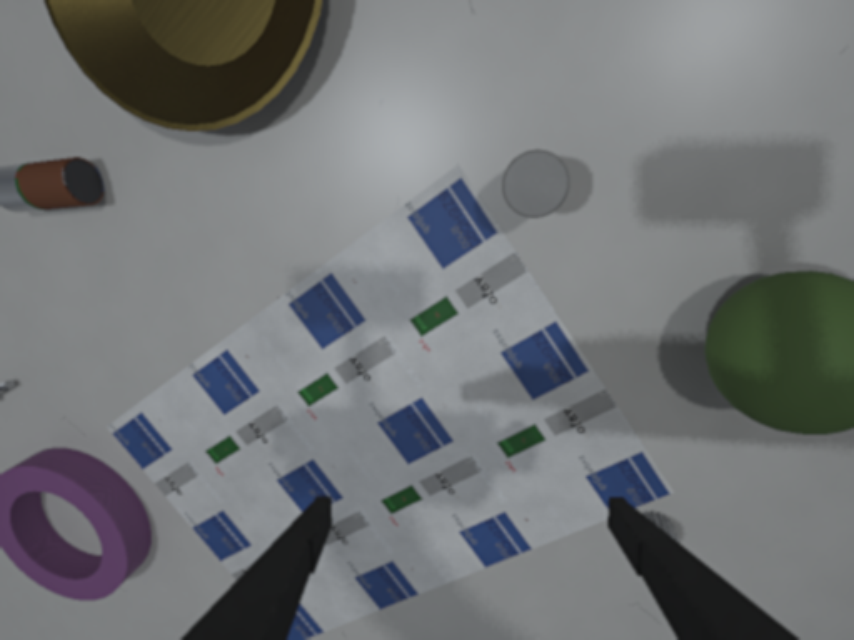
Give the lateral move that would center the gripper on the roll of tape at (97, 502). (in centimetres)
From here, 23.8 centimetres left.
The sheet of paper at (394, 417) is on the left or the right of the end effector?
Easy: left.
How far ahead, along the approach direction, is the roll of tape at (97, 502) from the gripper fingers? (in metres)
Around 0.149 metres to go.
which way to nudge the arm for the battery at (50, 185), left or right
I'm going with left.
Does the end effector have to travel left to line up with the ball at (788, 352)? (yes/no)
no
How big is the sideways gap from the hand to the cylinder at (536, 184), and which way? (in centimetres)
2.7 centimetres right or so.
